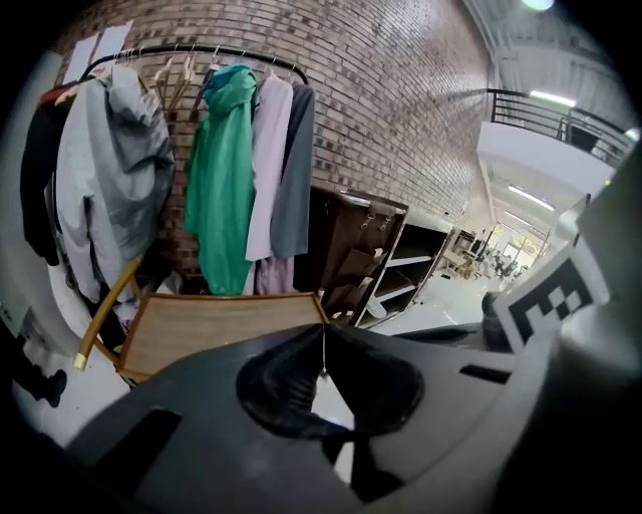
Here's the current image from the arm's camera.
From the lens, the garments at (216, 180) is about 12.8 in away.
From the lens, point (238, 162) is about 13.1 in away.
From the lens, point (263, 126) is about 12.8 in away.
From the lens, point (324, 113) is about 26.9 in away.
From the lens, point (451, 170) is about 60.2 in away.
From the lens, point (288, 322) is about 18.9 in away.
